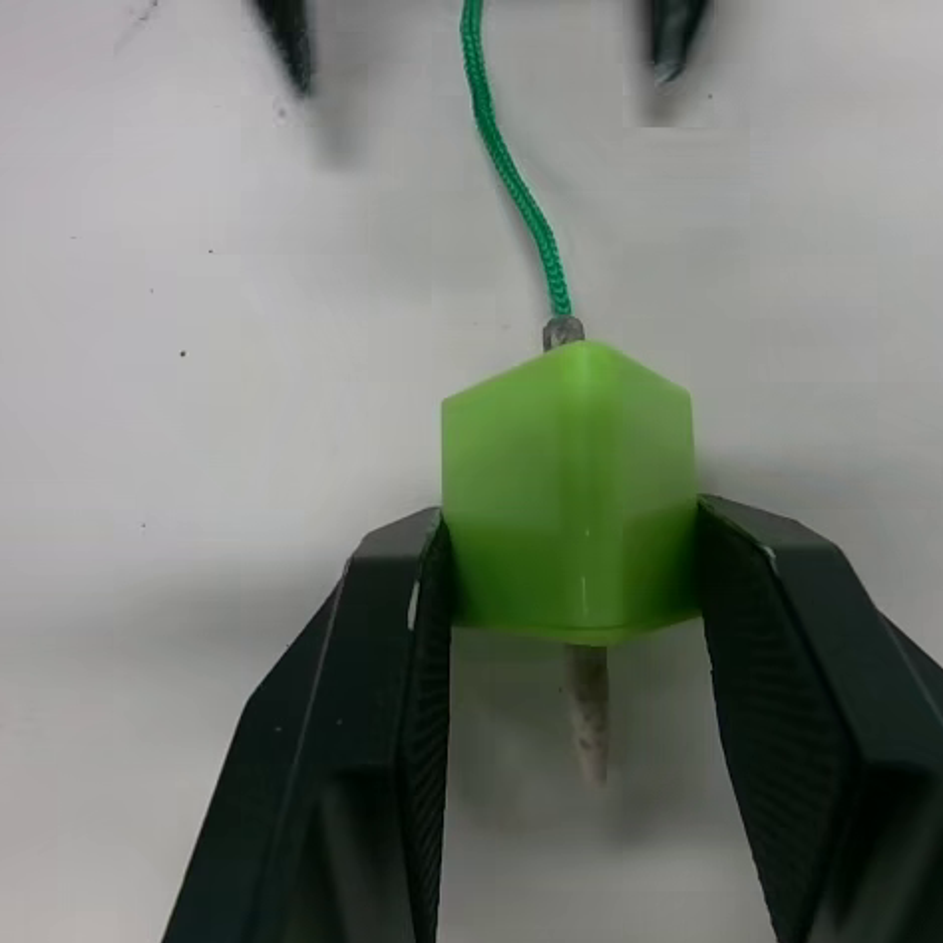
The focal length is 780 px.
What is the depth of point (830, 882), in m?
0.064
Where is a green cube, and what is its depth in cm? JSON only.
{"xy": [567, 452], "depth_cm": 7.8}
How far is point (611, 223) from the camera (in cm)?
10.9
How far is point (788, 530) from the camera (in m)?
0.081
